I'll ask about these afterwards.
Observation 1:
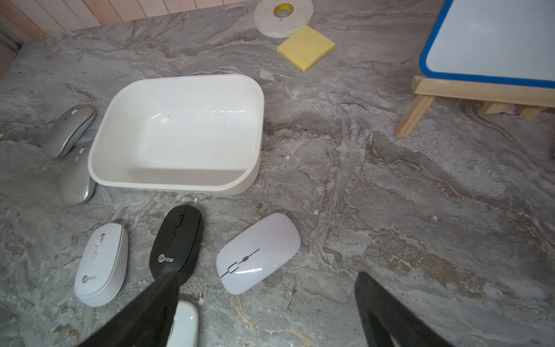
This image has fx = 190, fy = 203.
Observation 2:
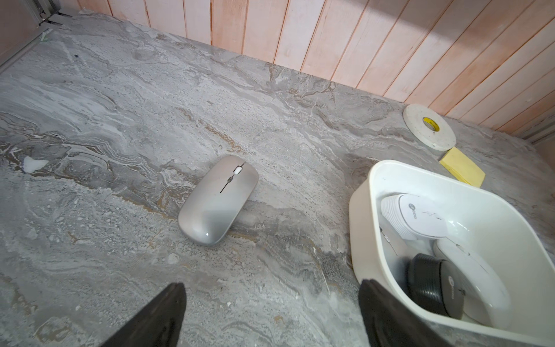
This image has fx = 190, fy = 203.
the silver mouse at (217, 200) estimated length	10 cm.
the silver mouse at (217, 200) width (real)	5 cm.
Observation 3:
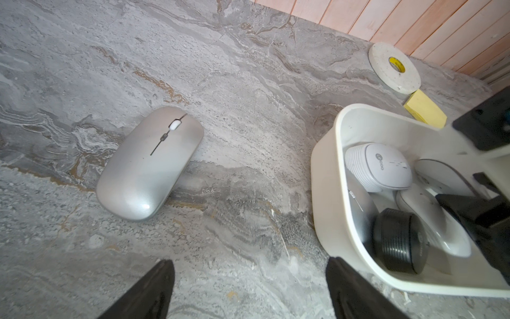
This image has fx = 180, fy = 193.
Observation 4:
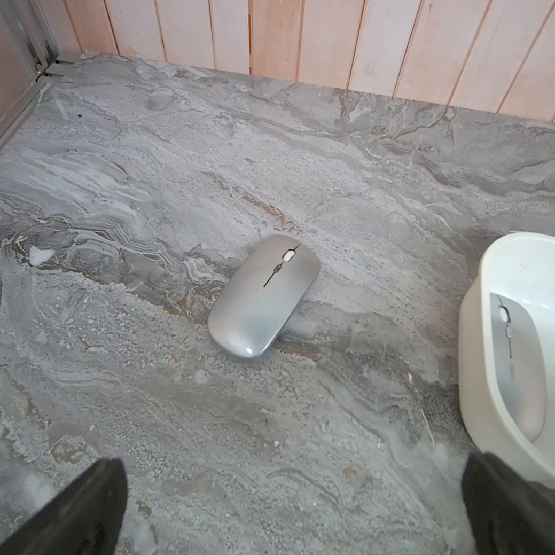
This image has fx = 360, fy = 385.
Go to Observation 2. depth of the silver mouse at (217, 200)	21 cm.
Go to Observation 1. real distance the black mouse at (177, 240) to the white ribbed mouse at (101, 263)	11 cm.
